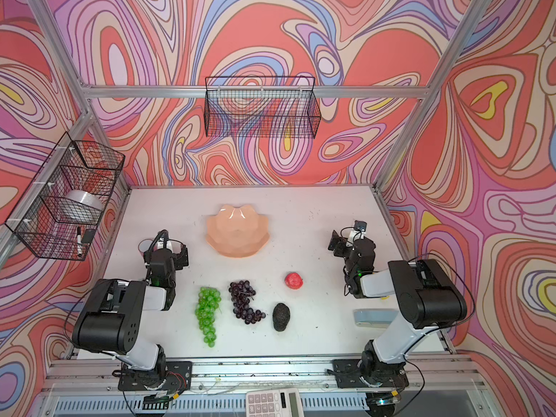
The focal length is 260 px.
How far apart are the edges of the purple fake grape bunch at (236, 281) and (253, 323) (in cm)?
13.8
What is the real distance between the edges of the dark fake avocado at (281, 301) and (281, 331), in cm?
8.8
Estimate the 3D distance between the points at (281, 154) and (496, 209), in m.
0.723
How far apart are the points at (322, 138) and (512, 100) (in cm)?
55.6
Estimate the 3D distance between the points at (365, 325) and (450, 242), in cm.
38.1
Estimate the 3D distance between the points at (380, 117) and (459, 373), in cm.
88.5
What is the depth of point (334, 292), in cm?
91.1
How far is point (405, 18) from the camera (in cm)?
79.0
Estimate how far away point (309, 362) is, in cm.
78.6
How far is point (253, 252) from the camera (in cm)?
97.4
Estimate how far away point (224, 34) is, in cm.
81.8
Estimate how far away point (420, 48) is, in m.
0.843
